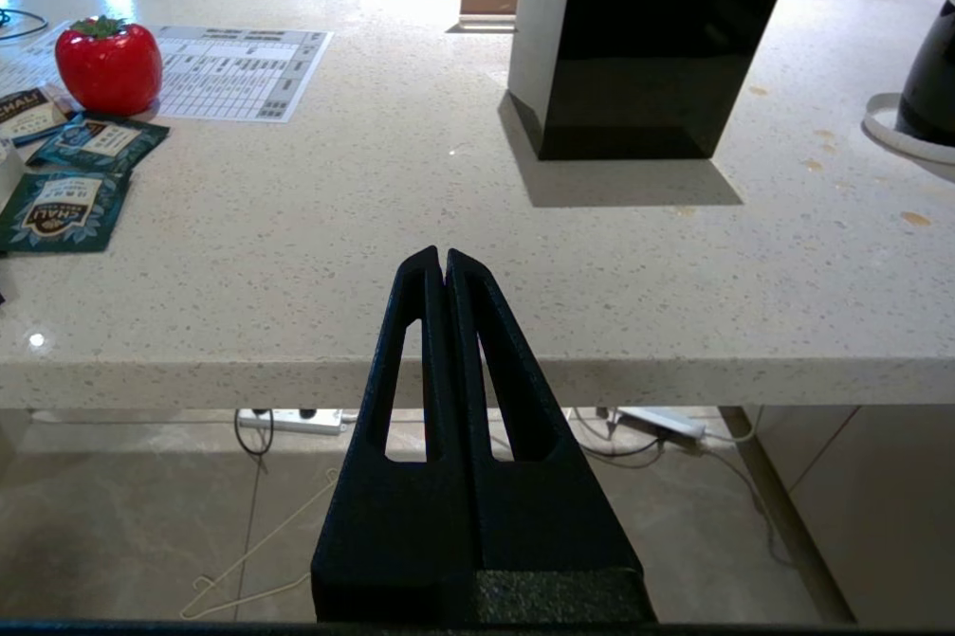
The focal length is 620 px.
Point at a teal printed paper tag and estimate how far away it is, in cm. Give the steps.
Pixel: (58, 217)
Endpoints: (2, 211), (119, 211)
Size in pixels = 119 - 2 = 117 px
Real size ≈ 7.6 cm
Distance from the camera = focal length * real size / size in pixels = 620 * 7.6 / 117 = 40.3 cm
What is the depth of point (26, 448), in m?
1.280
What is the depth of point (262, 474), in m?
1.234
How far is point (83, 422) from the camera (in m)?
1.320
